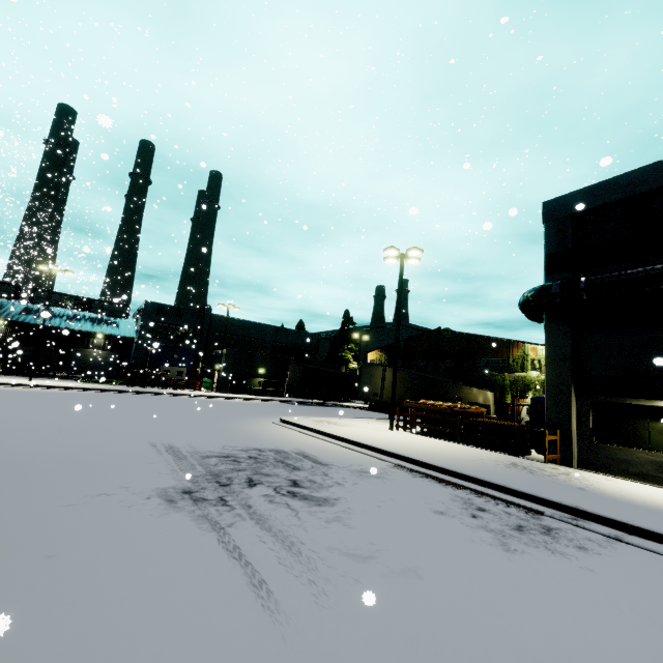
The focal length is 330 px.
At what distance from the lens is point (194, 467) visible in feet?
26.5

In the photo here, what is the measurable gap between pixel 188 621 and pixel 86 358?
49562 millimetres

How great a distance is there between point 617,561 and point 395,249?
608 inches

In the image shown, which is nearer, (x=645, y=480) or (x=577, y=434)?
(x=645, y=480)

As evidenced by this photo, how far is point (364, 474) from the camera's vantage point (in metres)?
8.94

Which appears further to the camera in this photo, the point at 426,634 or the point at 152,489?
the point at 152,489

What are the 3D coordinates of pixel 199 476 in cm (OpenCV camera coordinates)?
(-298, 326, 747)

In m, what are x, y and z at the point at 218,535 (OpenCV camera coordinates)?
(-1.63, 2.93, 4.77)

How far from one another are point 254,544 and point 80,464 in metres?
5.40

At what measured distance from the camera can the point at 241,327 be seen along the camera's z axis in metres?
46.8

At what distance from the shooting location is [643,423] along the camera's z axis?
36.5ft

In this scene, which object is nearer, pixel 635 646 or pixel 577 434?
pixel 635 646

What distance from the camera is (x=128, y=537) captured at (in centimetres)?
450

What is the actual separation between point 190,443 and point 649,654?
35.1ft

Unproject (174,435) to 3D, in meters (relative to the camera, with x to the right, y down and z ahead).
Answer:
(-5.59, 3.71, 11.81)

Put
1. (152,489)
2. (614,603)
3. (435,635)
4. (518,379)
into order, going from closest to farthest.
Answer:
(435,635)
(614,603)
(152,489)
(518,379)

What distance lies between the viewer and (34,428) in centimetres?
1077

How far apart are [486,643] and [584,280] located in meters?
12.8

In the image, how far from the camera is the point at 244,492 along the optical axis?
6645 mm

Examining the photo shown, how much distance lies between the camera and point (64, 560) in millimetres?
3809

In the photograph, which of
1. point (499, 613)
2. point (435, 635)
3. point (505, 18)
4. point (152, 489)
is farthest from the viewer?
point (505, 18)

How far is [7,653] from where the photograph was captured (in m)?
2.57

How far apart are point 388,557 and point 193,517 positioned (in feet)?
10.1
